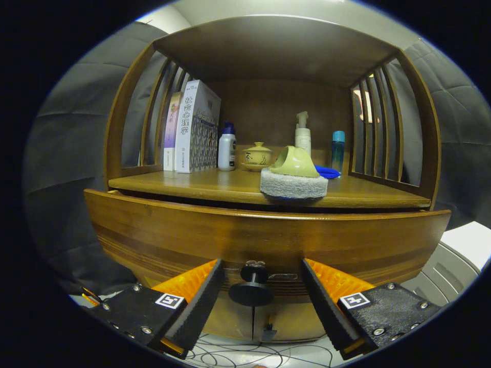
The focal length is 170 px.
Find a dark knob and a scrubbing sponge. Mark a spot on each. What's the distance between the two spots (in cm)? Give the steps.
Dark knob: pixel (250, 293), depth: about 10.6 cm
Scrubbing sponge: pixel (282, 185), depth: about 16.4 cm
Offset in the image plane: about 10.0 cm
Depth offset = 16.4 - 10.6 = 5.8 cm
Straight-line distance = sqrt(offset in the image plane^2 + depth offset^2) = sqrt(10.0^2 + 5.8^2) = 11.6 cm
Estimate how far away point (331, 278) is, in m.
0.10
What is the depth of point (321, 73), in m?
0.36
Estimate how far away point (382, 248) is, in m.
0.13
